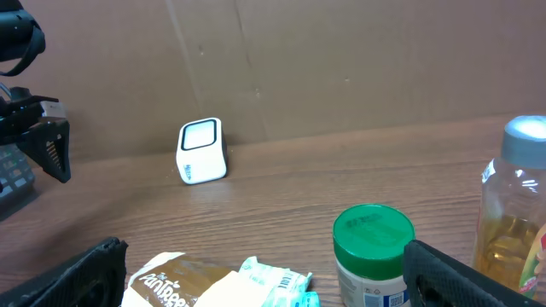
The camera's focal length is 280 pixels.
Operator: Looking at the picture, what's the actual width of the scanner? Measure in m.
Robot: 0.094
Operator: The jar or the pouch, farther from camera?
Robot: pouch
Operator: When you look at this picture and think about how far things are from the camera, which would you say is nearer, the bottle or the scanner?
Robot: bottle
